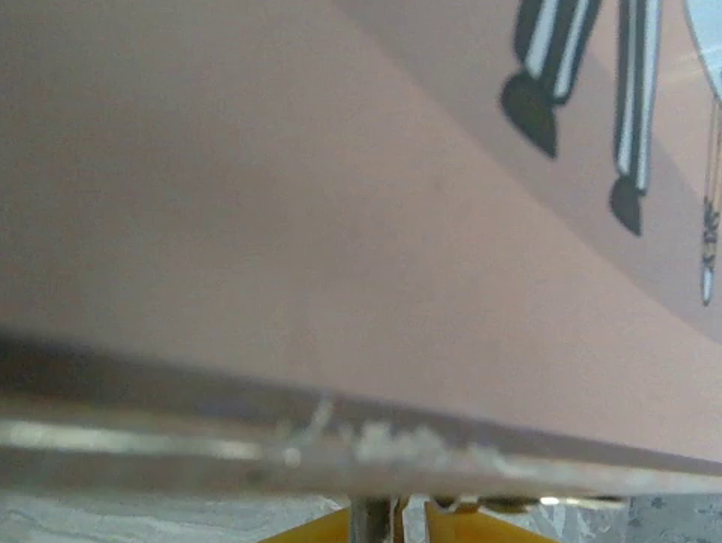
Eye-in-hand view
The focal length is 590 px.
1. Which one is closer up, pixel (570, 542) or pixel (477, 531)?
Pixel (477, 531).
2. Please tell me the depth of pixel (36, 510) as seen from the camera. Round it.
4 inches.
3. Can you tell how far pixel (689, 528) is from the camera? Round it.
22 inches.
